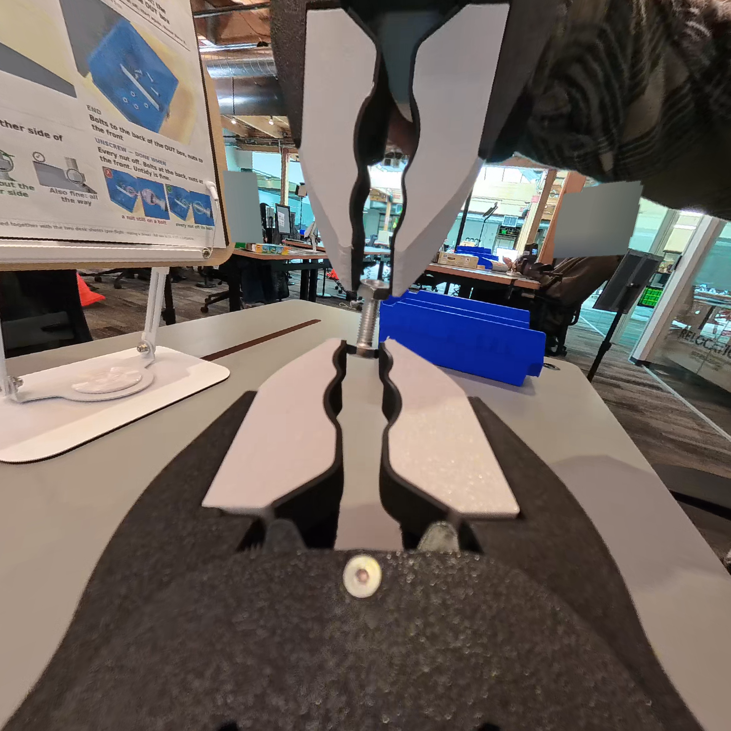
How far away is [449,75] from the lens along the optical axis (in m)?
0.100

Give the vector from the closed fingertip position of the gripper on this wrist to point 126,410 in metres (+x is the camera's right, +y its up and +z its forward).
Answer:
(-0.244, -0.056, 0.170)

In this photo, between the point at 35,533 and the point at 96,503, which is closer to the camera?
the point at 35,533

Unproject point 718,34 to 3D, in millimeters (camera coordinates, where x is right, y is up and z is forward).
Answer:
(189, 177, 164)

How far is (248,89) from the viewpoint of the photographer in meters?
4.391

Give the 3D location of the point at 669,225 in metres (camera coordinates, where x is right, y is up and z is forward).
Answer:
(3.701, 1.699, 3.734)

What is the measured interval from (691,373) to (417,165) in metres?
4.642

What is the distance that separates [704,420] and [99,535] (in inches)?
137.44

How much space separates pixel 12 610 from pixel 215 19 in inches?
246.91

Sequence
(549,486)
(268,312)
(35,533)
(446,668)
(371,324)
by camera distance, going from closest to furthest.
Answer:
1. (446,668)
2. (549,486)
3. (371,324)
4. (35,533)
5. (268,312)

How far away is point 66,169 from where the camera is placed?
24.7 cm

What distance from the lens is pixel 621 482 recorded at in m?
0.322

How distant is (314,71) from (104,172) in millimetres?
277

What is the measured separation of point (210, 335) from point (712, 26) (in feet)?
2.017

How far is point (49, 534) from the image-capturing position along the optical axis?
19.4 cm

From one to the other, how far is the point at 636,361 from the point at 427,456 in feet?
15.330

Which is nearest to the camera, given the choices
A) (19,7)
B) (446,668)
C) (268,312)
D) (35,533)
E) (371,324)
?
(446,668)

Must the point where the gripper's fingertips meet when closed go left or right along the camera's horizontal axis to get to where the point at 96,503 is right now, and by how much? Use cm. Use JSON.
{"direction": "left", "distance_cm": 19.0}

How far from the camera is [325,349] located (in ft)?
0.379

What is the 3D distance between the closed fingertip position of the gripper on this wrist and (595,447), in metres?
0.384

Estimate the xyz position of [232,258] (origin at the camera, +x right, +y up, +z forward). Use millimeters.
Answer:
(-1066, 858, 2465)

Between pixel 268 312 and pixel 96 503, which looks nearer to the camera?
pixel 96 503

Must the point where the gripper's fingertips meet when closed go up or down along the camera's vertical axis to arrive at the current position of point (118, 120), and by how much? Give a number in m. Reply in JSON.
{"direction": "up", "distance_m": 0.213}

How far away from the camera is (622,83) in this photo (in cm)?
17.4

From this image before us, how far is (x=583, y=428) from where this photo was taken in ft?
1.377

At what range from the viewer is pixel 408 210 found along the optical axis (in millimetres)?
113
